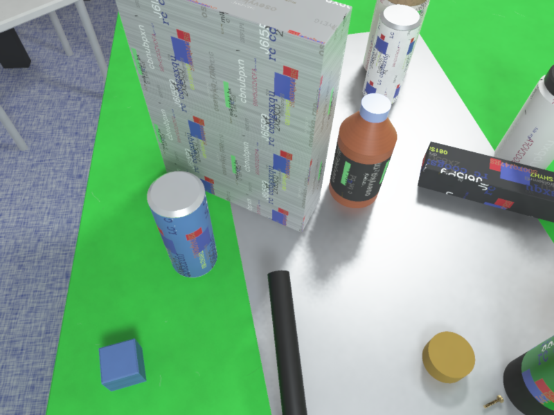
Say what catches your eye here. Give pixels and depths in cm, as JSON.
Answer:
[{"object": "box", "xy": [243, 94], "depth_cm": 40.3}, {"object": "can", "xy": [392, 50], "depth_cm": 58.5}, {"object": "cube", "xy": [122, 364], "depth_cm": 42.3}, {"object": "bottle", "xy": [363, 153], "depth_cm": 48.1}]

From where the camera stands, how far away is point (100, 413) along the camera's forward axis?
430mm

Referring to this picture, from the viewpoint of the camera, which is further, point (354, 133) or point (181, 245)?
point (354, 133)

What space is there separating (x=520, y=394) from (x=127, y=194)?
19.10 inches

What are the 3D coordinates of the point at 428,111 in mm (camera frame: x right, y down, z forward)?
(223, -142, 664)

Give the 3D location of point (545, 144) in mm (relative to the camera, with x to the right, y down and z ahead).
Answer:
(318, -75, 534)

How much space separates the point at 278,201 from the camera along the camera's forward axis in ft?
1.686

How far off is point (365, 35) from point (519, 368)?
0.564 m

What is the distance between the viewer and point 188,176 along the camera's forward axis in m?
0.423

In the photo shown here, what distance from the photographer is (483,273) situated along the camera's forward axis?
518 mm

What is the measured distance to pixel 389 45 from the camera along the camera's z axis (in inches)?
22.84

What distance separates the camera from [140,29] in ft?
1.315

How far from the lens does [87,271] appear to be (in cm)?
51.3

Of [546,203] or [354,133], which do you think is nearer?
[354,133]

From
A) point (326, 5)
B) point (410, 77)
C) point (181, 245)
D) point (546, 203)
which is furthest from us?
point (410, 77)

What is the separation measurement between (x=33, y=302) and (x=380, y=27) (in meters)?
1.231

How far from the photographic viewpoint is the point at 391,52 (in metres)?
0.587

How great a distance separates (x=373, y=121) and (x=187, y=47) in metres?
0.198
